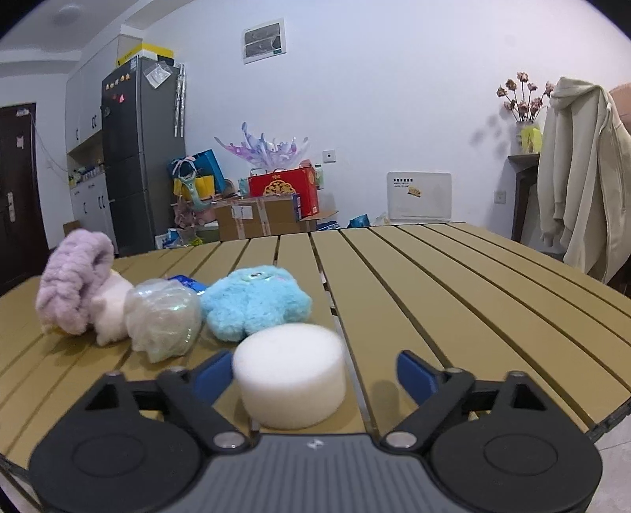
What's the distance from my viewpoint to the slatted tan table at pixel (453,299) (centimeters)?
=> 24.3 centimeters
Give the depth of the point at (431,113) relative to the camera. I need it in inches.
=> 61.2 inches
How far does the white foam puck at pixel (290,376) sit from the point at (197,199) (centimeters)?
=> 201.8 centimeters
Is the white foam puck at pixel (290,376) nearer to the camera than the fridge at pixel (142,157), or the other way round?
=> The white foam puck
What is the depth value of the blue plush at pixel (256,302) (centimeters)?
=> 20.5 centimeters
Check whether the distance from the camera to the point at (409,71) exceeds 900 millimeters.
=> Yes
